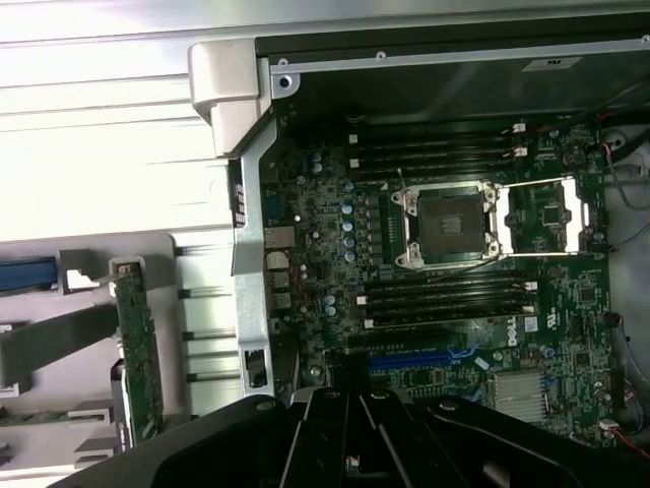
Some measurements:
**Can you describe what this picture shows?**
A dark gripper reaches toward an opened computer with its circuitry exposed, while a separate green card sits in a grey holder to the left.

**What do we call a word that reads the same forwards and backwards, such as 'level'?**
It is called a palindrome.

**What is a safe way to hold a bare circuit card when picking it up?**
Gently, by its edges.

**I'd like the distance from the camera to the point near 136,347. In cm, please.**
approximately 30.5 cm

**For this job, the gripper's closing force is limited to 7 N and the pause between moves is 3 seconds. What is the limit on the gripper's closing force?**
The closing force is limited to 7 N.

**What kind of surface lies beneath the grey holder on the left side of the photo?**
It is a pale, shiny surface with ridges or slats.

